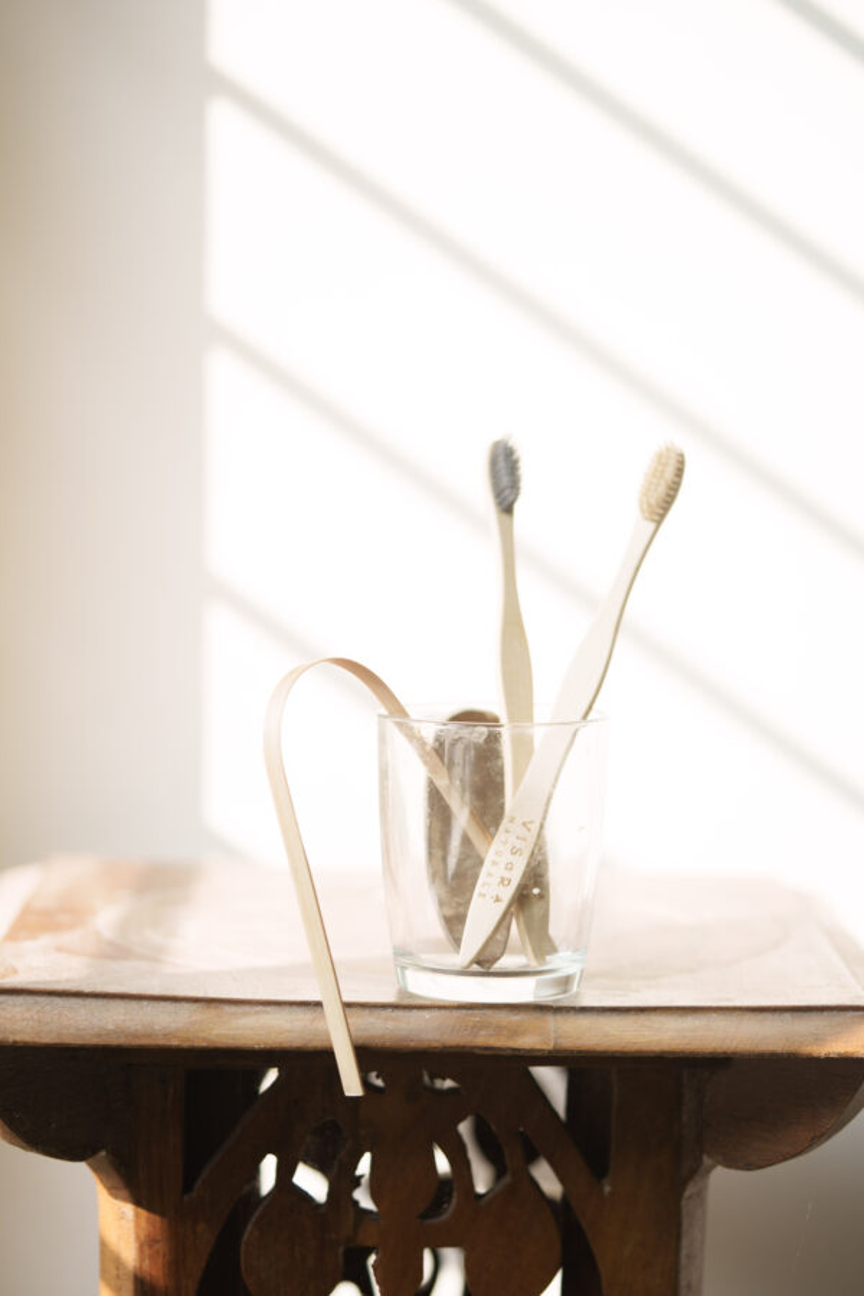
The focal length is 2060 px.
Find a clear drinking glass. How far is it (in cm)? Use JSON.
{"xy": [457, 858], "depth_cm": 69.2}
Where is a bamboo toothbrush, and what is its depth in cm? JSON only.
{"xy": [568, 709], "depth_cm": 69.0}
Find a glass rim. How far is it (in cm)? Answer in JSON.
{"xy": [490, 725], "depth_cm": 68.4}
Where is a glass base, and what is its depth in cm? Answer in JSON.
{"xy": [490, 982], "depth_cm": 68.7}
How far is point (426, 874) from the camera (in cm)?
69.7
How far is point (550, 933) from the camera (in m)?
0.69
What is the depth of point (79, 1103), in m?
0.71
